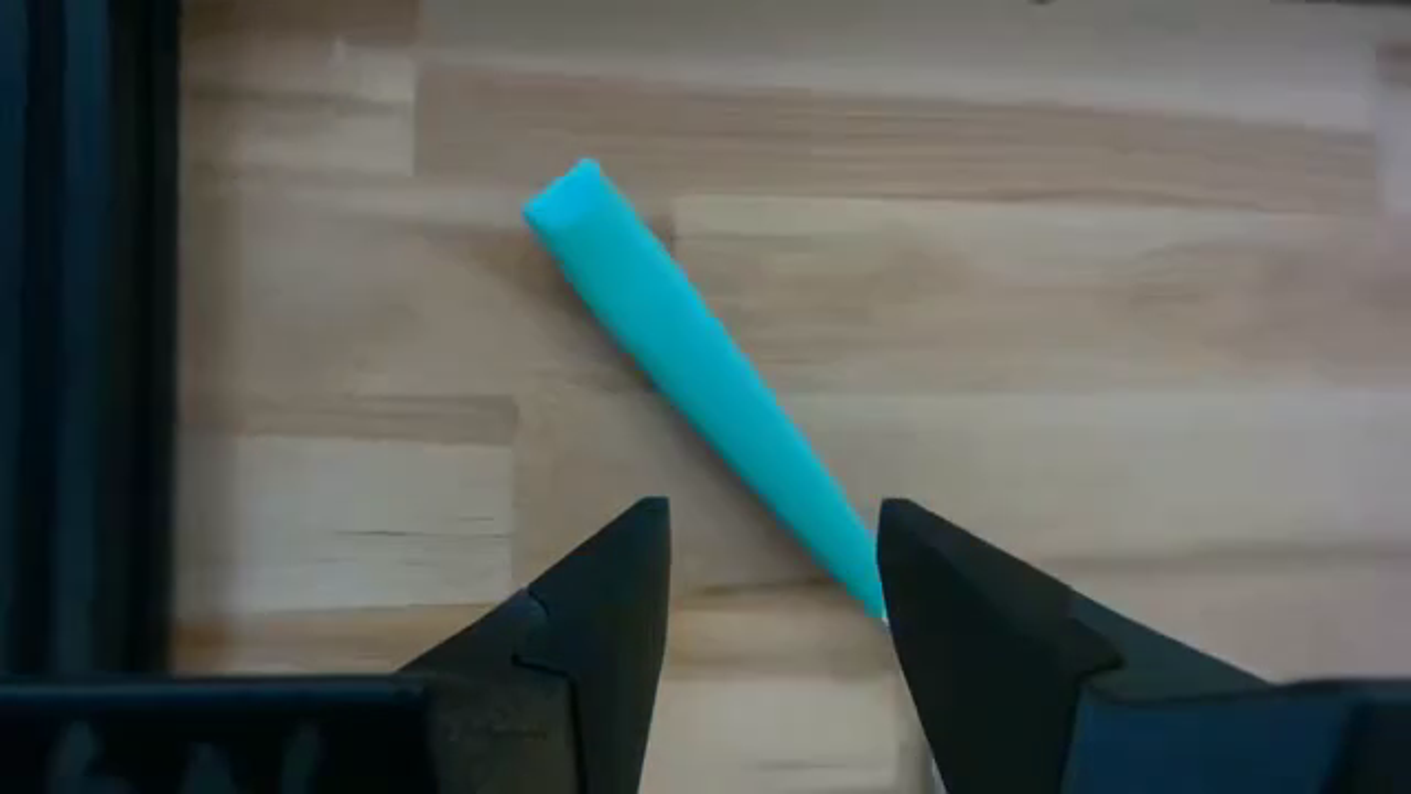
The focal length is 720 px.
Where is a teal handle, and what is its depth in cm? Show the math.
Pixel: (686, 362)
Edge pixels: (690, 424), (757, 373)
Span in the image = √((757 − 690)² + (424 − 373)²) = 84 px
Real span ≈ 1.7 cm
Depth = focal length × real span / span in the image = 720 × 1.7 / 84 = 14.6 cm
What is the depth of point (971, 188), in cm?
16.6
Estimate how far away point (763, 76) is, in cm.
16.1
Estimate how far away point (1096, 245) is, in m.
0.169
